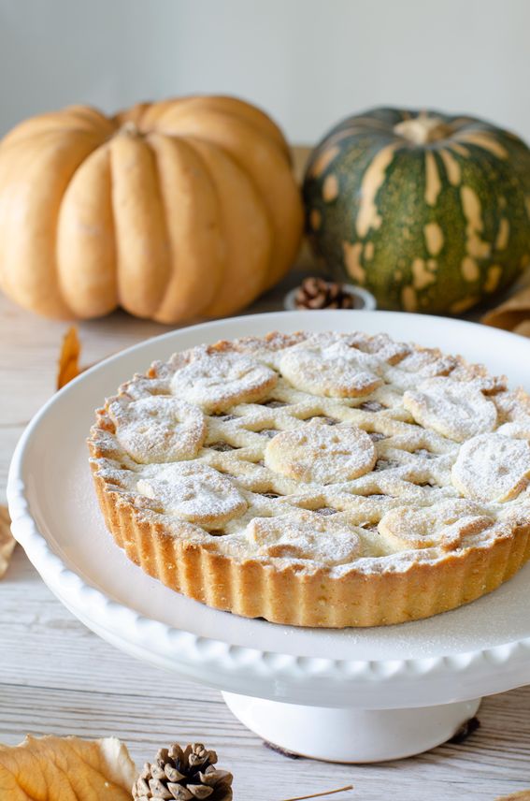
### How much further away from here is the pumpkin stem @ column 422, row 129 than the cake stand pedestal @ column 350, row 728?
37.2 centimetres

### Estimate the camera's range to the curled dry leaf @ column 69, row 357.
104.9 centimetres

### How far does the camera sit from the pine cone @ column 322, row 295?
110.1 centimetres

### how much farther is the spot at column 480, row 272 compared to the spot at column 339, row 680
42.1 centimetres

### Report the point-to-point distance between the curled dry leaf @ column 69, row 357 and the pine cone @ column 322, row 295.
19.9 centimetres

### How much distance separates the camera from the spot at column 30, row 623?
85.4 centimetres

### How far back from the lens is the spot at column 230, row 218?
110.5 centimetres

